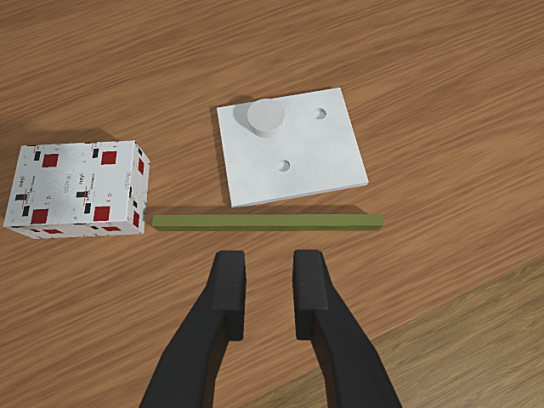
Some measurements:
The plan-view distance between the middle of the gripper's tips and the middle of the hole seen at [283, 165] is 14.4 cm.
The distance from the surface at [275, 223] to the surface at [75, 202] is 18.9 cm.
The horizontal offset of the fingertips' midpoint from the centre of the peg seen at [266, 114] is 19.8 cm.
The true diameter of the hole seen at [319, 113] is 1.6 cm.
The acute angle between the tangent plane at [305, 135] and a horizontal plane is 0 deg.
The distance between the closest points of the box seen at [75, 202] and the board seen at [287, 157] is 8.2 cm.
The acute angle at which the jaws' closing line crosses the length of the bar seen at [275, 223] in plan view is 1 deg.
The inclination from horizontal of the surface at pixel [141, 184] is 90 deg.
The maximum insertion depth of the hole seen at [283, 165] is 0.5 cm.
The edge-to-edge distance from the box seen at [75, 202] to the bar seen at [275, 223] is 1.5 cm.
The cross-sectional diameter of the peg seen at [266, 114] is 4.1 cm.
